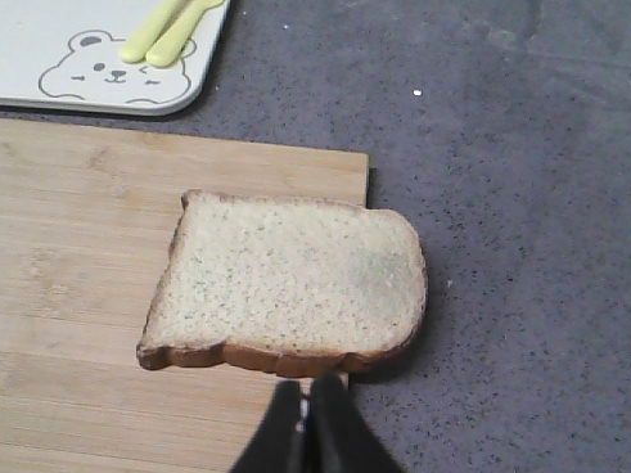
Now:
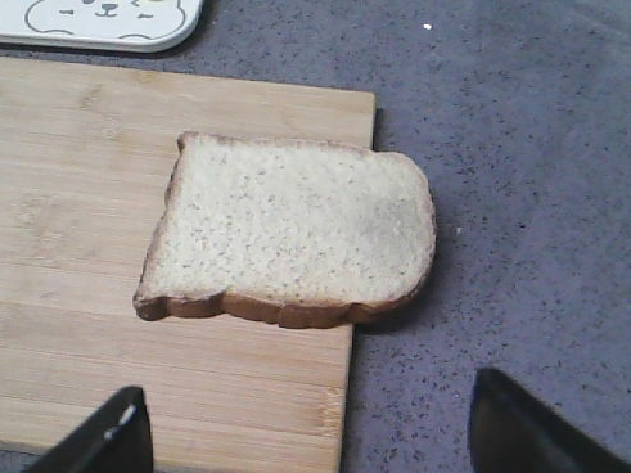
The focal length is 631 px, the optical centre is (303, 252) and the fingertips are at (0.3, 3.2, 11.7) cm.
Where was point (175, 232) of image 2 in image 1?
[177, 284]
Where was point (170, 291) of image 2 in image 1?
[172, 341]
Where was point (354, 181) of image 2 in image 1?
[348, 237]
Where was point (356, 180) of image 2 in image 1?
[351, 236]
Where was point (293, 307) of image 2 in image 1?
[290, 357]
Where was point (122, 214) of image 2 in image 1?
[127, 267]
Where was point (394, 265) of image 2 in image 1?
[387, 316]
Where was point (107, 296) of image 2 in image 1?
[111, 346]
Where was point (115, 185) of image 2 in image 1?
[120, 240]
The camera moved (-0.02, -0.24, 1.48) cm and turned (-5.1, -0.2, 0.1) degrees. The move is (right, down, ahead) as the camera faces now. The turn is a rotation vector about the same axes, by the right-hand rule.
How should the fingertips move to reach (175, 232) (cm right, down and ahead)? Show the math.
Same point in image 1: (177, 284)
Lens distortion: small
With the camera's turn undone = (177, 284) rotated by (5.1, 0.2, -0.1) degrees = (179, 228)
Parallax in x = 179 - 175 = 4 px, too small to triangulate
Depth by eye ≈ 31.1 cm
Right of the camera = (x - centre x) × depth / focal length = (175 - 303) × 31.1 / 631 = -6.3 cm
Down from the camera = (y - centre y) × depth / focal length = (232 - 252) × 31.1 / 631 = -1.0 cm
Offset = (right, down, depth) - fingertips = (-6.3, -1.0, 31.1) - (0.3, 3.2, 11.7) = (-6.6, -4.2, 19.4) cm
If I closed now, would that point be between the fingertips? no
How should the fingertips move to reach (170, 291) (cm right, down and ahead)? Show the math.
Same point in image 1: (172, 341)
Lens distortion: small
With the camera's turn undone = (172, 341) rotated by (5.1, 0.2, -0.1) degrees = (176, 284)
Parallax in y = 284 - 291 = -7 px, too small to triangulate
Depth by eye ≈ 29.1 cm
Right of the camera = (x - centre x) × depth / focal length = (170 - 303) × 29.1 / 631 = -6.1 cm
Down from the camera = (y - centre y) × depth / focal length = (291 - 252) × 29.1 / 631 = 1.8 cm
Offset = (right, down, depth) - fingertips = (-6.1, 1.8, 29.1) - (0.3, 3.2, 11.7) = (-6.4, -1.4, 17.4) cm
If I closed now, would that point be between the fingertips? no
